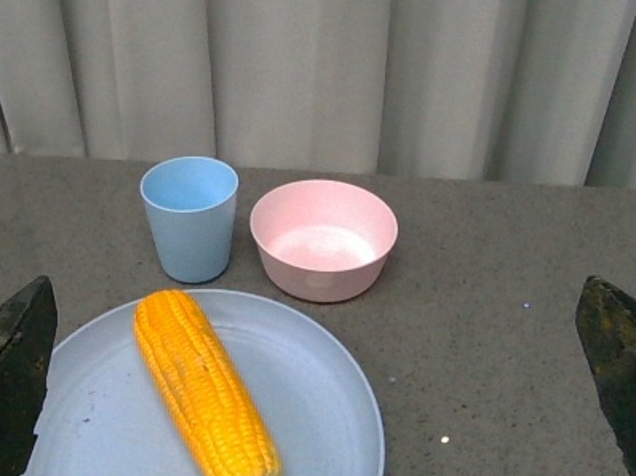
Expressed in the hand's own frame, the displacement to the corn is 3.7 centimeters to the left, 24.0 centimeters down and 17.6 centimeters forward.
